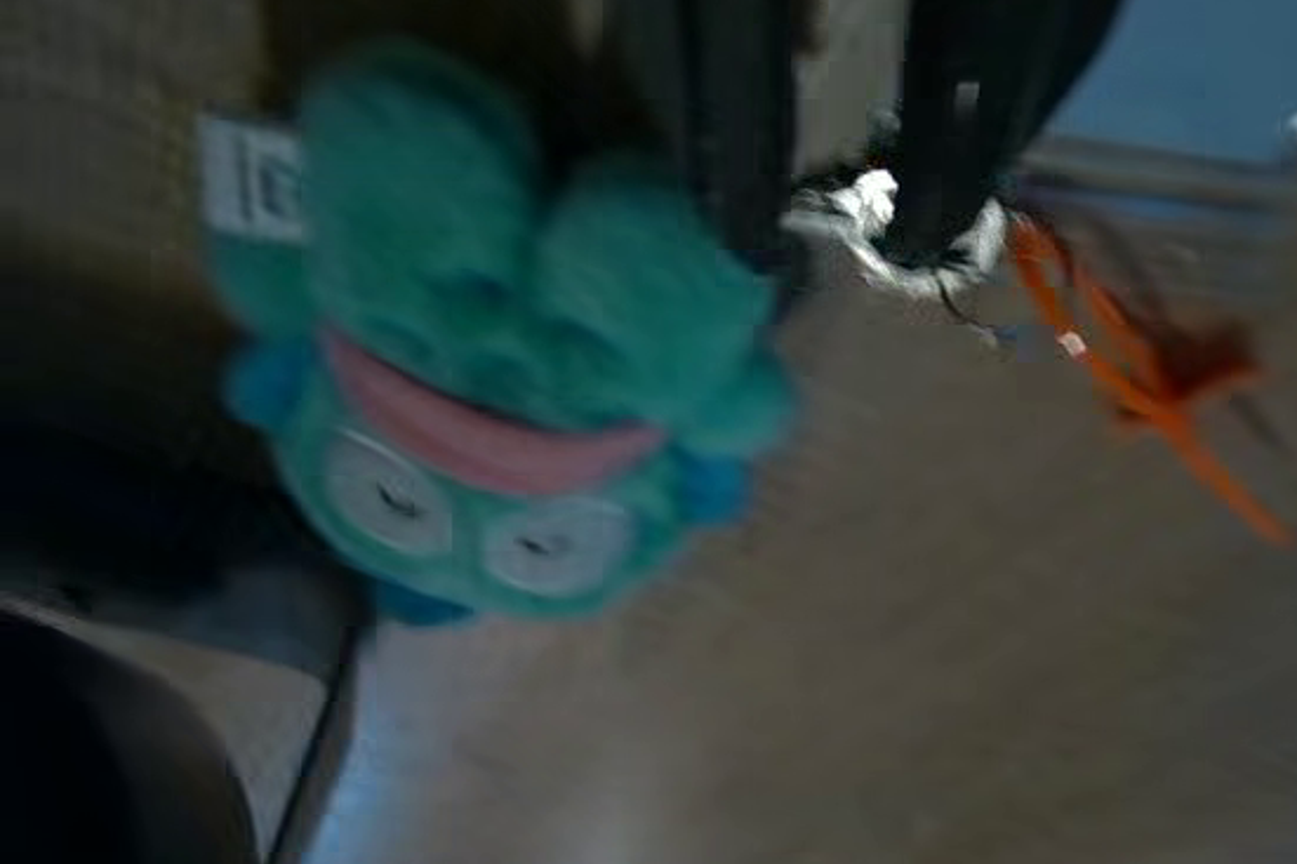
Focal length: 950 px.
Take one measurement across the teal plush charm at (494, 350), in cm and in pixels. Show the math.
Real size: about 8.7 cm
Edge pixels: (301, 135), (674, 550)
Apparent size = sqrt((674 - 301)^2 + (550 - 135)^2) = 558 px
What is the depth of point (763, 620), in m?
0.229
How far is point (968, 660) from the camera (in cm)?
23.5
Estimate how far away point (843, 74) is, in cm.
12.6
